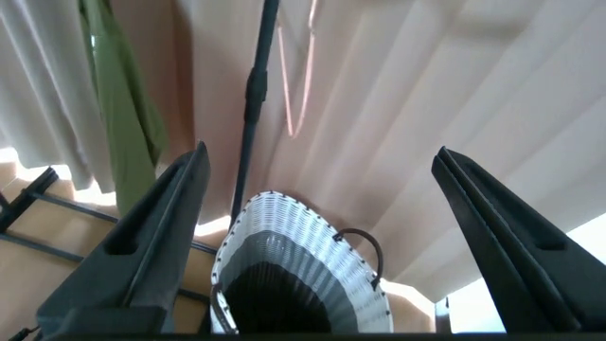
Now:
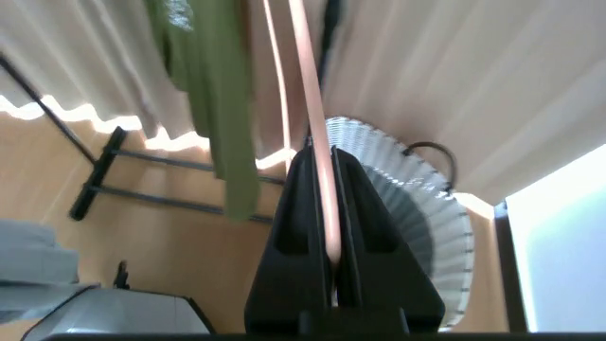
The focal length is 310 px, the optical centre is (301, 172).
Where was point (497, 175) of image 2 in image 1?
[436, 270]
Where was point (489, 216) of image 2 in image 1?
[430, 313]
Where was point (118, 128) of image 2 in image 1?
[49, 169]
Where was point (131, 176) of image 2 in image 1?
[48, 225]
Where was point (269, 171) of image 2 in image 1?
[206, 239]
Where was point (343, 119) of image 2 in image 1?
[277, 195]
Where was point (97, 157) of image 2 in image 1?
[9, 200]
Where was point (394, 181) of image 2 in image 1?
[325, 266]
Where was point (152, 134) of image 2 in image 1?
[84, 186]
